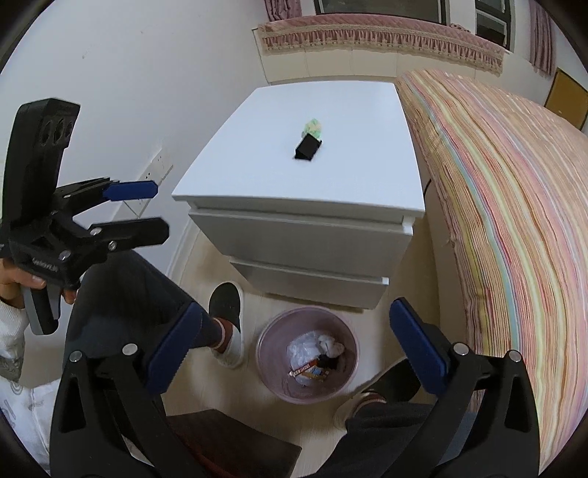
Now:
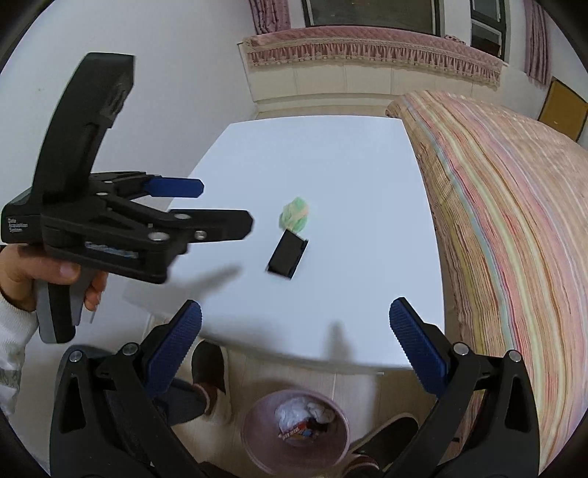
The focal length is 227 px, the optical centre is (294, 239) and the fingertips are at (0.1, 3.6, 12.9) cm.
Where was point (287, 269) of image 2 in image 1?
[308, 154]
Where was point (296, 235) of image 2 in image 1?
[314, 137]
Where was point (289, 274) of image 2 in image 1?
[309, 158]
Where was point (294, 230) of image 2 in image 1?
[313, 135]
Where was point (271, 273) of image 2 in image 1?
[296, 159]
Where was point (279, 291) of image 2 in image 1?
[301, 170]
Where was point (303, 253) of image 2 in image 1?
[319, 148]
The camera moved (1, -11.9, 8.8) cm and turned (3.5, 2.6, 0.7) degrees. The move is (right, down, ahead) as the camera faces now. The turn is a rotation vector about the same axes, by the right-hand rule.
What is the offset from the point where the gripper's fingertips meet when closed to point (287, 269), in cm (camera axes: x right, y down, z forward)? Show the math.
In image 1: (308, 154)
Lens distortion: too large to triangulate
Depth by eye: about 19.5 cm
Right of the camera = (x - centre x) * depth / focal length = (287 - 294) * 19.5 / 227 = -0.6 cm
Down from the camera = (y - centre y) * depth / focal length = (269 - 239) * 19.5 / 227 = 2.6 cm
Offset = (right, down, depth) - fingertips = (-0.6, 2.6, 19.5) - (0.1, 3.6, 12.9) = (-0.7, -1.0, 6.6) cm
Between the fingers? no
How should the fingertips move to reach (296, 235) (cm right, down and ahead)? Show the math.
In image 1: (314, 137)
Lens distortion: too large to triangulate
Depth by eye: about 21.0 cm
Right of the camera = (x - centre x) * depth / focal length = (296 - 294) * 21.0 / 227 = 0.2 cm
Down from the camera = (y - centre y) * depth / focal length = (235 - 239) * 21.0 / 227 = -0.4 cm
Offset = (right, down, depth) - fingertips = (0.2, -0.4, 21.0) - (0.1, 3.6, 12.9) = (0.1, -4.0, 8.1) cm
Between the fingers? no
